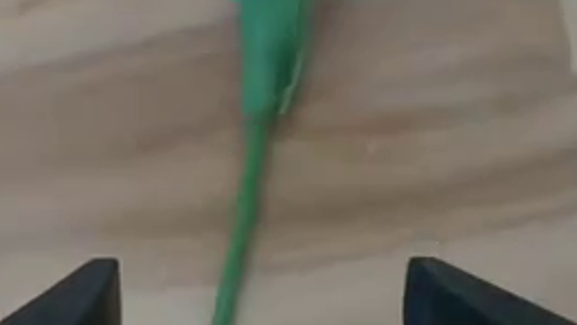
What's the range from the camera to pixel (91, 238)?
18.2 centimeters.
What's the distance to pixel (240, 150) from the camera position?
17.9 centimeters.
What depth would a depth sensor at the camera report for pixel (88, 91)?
17.8 centimeters.
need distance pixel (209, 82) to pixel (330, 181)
3.9 centimeters.
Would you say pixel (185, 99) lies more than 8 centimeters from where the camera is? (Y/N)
Y.
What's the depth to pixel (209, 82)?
17.8 centimeters.
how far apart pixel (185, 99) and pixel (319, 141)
3.5 centimeters.
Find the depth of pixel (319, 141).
17.9 centimeters.
